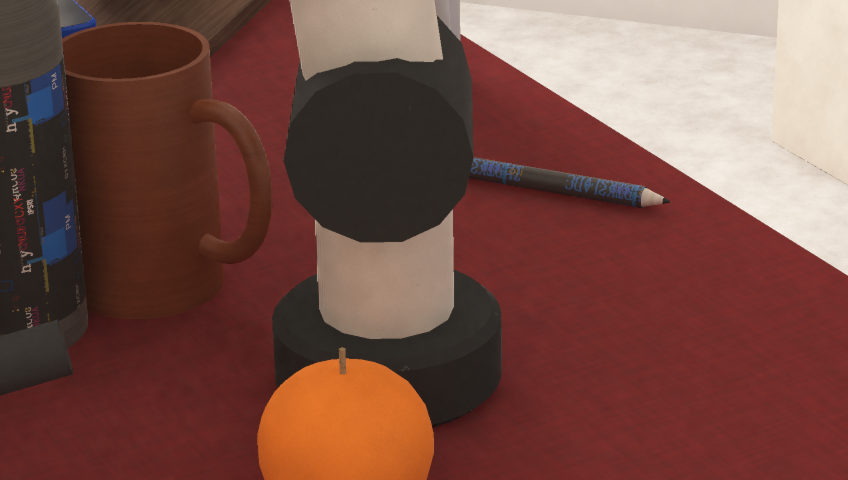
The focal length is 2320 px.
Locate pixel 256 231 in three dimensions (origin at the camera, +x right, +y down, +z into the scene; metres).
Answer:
(-0.073, -0.004, 1.017)

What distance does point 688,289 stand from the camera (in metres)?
1.055

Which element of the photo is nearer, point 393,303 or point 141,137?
point 393,303

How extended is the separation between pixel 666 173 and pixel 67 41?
316 millimetres

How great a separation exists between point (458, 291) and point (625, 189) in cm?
17.6

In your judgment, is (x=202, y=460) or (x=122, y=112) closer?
(x=202, y=460)

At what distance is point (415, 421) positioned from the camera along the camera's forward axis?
2.832 feet

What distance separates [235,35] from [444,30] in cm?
42.0

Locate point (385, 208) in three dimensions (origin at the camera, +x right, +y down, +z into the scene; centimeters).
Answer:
(-1.5, -1.2, 90.6)

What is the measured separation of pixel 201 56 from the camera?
1.012 m

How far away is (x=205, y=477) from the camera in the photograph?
0.919 meters

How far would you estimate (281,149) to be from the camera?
1.203 m

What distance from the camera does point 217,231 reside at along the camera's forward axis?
1.051 m

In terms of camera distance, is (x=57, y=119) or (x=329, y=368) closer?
(x=329, y=368)

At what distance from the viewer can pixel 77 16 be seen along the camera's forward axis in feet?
4.368

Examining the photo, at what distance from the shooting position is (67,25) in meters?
1.319
